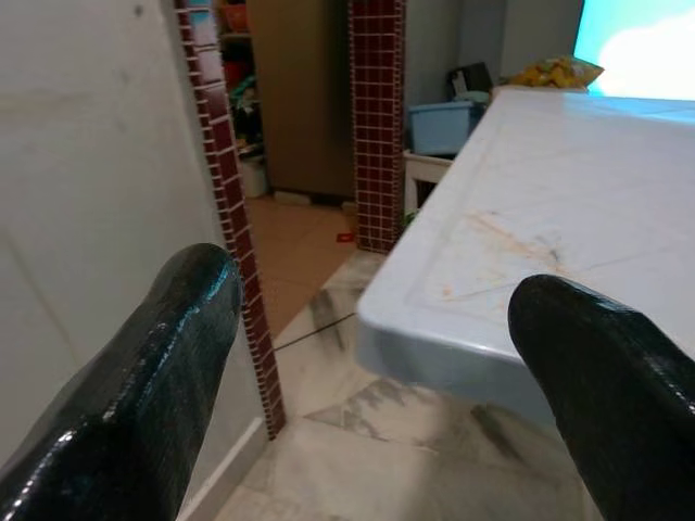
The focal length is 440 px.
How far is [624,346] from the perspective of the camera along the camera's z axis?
69mm

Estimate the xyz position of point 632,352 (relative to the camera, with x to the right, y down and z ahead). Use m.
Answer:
(0.044, 0.014, 0.068)

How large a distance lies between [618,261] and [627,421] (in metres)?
0.363

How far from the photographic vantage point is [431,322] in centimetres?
31.7

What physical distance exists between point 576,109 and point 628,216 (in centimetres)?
54.6

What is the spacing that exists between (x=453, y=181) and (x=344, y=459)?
0.723m

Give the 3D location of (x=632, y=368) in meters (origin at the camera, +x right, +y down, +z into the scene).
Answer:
(0.043, 0.016, 0.066)

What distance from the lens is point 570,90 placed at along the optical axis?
1318 mm

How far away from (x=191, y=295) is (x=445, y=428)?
106.9 centimetres

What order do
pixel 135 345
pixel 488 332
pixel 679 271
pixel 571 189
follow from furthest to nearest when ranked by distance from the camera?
pixel 571 189
pixel 679 271
pixel 488 332
pixel 135 345

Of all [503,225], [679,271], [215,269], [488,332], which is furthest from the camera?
[503,225]

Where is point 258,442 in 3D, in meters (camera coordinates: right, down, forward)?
(-0.206, 0.417, 1.017)

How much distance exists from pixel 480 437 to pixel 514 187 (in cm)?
70.3

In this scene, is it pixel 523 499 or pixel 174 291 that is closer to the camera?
pixel 174 291

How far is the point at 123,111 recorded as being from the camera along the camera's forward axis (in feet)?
2.048

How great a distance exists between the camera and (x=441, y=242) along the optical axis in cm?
41.3

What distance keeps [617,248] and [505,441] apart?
29.20 inches

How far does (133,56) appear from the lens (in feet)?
2.047

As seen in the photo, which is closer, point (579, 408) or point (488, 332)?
point (579, 408)

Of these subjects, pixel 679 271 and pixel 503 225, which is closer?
pixel 679 271

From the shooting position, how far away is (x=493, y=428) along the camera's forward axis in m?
1.026

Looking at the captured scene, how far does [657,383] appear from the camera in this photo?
62mm

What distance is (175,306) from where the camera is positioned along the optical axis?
73 millimetres
